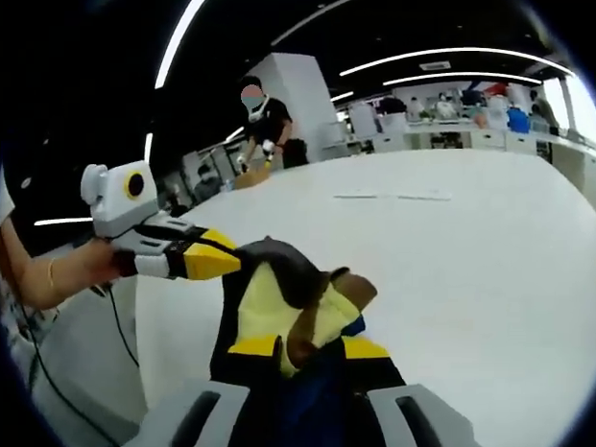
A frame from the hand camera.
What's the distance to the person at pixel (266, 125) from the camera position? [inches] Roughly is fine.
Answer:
59 in.
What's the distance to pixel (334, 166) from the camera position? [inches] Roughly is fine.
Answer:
39 in.
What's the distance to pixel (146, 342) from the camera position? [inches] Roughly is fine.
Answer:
9 in.
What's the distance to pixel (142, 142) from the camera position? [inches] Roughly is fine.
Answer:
137 in.
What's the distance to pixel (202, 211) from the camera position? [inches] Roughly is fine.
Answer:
48 in.
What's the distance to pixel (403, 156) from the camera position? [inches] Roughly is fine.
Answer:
30 in.
